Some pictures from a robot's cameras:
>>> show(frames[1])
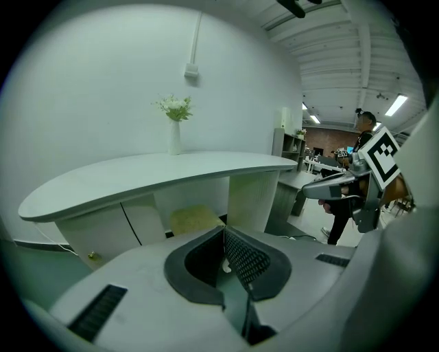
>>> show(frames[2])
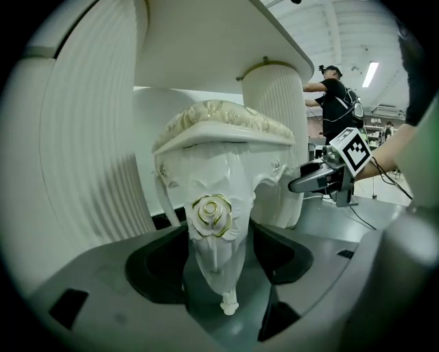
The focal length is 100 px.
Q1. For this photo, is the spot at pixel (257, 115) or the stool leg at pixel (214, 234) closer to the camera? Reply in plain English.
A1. Of the two, the spot at pixel (257, 115) and the stool leg at pixel (214, 234), the one nearest the camera is the stool leg at pixel (214, 234).

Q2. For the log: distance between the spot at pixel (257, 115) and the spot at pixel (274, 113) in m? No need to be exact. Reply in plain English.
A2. The distance separating the spot at pixel (257, 115) and the spot at pixel (274, 113) is roughly 0.32 meters.

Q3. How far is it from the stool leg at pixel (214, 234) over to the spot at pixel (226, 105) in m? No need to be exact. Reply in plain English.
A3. The segment joining the stool leg at pixel (214, 234) and the spot at pixel (226, 105) has a length of 0.09 meters.

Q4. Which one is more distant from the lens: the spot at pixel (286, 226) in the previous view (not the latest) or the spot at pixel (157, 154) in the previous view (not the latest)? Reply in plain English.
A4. Out of the spot at pixel (286, 226) in the previous view (not the latest) and the spot at pixel (157, 154) in the previous view (not the latest), the one further from the camera is the spot at pixel (286, 226) in the previous view (not the latest).

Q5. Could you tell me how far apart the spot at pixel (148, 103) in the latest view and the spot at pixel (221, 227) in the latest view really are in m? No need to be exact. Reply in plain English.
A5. The 3D distance between the spot at pixel (148, 103) in the latest view and the spot at pixel (221, 227) in the latest view comes to 0.59 meters.

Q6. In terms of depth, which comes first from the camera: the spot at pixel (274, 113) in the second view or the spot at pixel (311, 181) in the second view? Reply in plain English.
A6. Looking at the spot at pixel (274, 113) in the second view and the spot at pixel (311, 181) in the second view, the camera sits closer to the spot at pixel (311, 181) in the second view.

